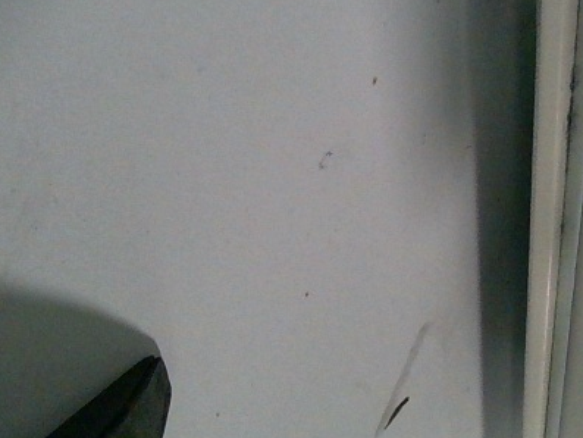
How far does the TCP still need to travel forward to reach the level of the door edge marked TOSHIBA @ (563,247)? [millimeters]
67 mm.

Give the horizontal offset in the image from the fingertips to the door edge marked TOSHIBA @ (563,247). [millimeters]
Right by 55 mm.

